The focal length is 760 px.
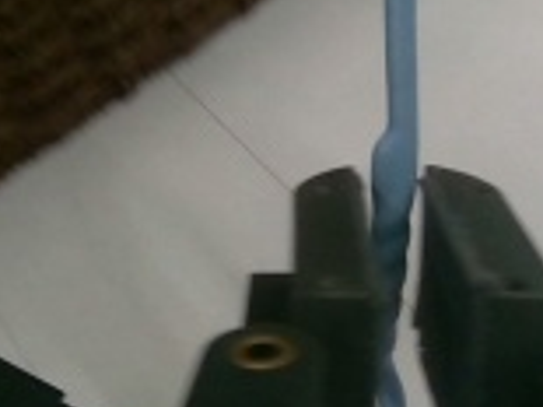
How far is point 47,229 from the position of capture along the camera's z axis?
9.59 inches

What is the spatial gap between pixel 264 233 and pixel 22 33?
0.092 meters

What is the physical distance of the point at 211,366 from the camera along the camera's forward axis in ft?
0.220

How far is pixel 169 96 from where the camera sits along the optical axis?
0.869 feet

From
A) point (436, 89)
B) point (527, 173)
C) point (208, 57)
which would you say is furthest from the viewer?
point (208, 57)

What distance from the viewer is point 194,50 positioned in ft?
0.895

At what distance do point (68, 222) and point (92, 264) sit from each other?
1.8cm

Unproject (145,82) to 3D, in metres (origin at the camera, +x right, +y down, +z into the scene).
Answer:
(-0.044, -0.042, 0.270)

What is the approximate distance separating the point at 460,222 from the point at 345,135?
6.47 inches

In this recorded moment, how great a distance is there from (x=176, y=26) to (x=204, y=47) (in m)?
0.016

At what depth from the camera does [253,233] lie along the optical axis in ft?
0.763

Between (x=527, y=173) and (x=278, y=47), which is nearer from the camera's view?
(x=527, y=173)

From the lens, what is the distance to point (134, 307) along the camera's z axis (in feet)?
0.740

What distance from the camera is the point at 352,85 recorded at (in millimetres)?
257

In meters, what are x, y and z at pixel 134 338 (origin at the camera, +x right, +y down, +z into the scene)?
(-0.038, 0.038, 0.220)

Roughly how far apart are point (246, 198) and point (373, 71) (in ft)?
0.210

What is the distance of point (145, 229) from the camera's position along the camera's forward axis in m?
0.239

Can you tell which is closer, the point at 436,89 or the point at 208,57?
the point at 436,89

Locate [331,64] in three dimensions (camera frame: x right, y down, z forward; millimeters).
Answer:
(21, -48, 263)

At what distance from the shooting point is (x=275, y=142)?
9.82 inches

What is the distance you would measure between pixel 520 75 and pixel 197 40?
112mm

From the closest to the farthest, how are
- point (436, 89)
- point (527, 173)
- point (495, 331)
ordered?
point (495, 331) → point (527, 173) → point (436, 89)
